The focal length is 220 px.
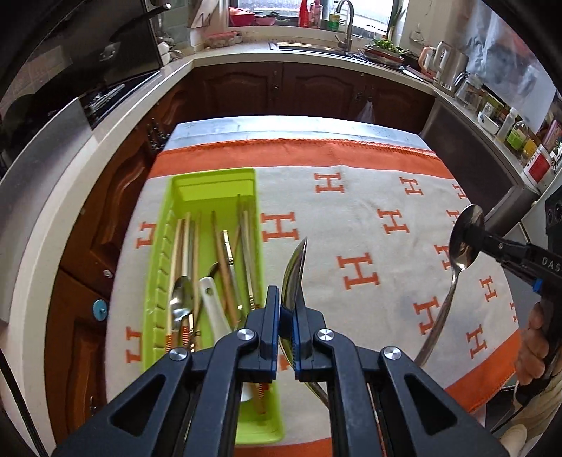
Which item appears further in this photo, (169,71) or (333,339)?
(169,71)

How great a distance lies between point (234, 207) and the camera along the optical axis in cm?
28.9

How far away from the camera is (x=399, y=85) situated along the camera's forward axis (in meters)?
0.67

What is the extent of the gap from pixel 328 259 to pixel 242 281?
0.11 metres

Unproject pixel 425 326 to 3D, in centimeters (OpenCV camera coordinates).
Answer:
(18.4, 11.0, 21.2)

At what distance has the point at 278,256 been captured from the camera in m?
0.26

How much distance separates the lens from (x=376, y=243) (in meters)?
0.27

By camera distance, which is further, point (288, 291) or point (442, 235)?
point (442, 235)

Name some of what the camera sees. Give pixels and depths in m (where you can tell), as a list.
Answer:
- white ceramic spoon [214, 309]: 0.189 m
- steel spoon [294, 271]
- metal spoon [181, 295]: 0.210 m
- green utensil tray [158, 267]: 0.204 m

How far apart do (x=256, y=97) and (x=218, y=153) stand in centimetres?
57.6

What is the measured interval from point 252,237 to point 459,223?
0.756 feet

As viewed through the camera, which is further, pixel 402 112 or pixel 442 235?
pixel 402 112

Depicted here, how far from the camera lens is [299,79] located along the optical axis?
69.2cm

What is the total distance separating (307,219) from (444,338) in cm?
25.5

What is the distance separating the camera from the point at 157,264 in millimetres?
202

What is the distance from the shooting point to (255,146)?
37.3 cm

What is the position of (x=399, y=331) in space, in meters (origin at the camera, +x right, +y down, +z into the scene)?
(0.142, 0.109, 0.209)

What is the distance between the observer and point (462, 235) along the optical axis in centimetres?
14.6
